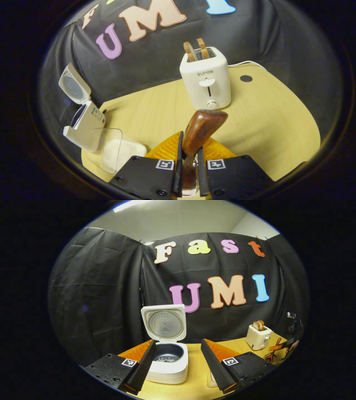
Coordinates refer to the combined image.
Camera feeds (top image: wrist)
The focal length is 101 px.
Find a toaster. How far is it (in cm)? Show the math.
Location: (206, 80)
Edge pixels: (183, 78), (228, 72)
Apparent size = sqrt((228 - 183)^2 + (78 - 72)^2) = 45 px
Real size: about 11.6 cm
Distance = focal length * real size / apparent size = 101 * 11.6 / 45 = 26.0 cm
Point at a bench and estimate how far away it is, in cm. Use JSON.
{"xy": [272, 112], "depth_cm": 22.3}
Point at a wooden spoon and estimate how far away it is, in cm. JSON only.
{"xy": [198, 134], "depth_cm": 8.0}
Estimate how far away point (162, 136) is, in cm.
27.1
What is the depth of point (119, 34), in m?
0.422
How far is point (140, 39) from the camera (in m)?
0.481
